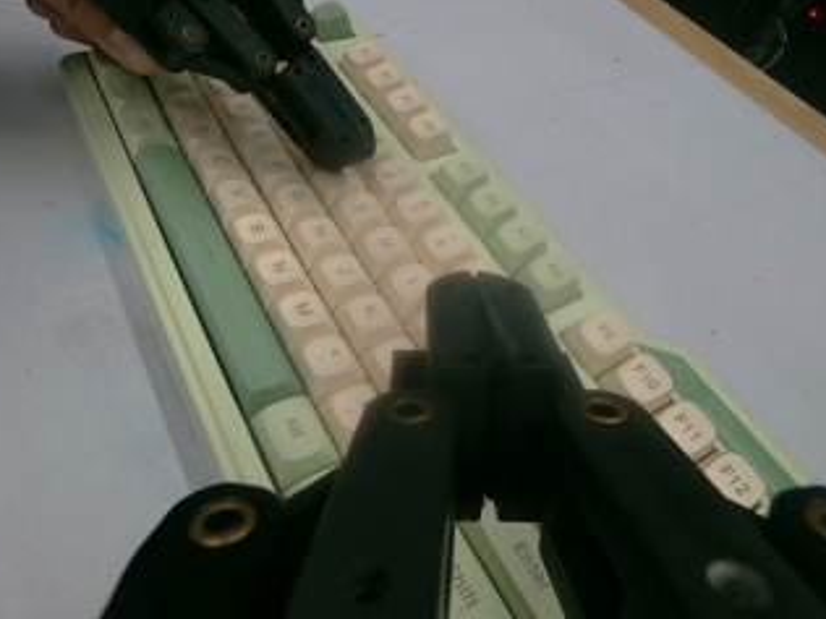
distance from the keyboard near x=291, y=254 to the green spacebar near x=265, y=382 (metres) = 0.05
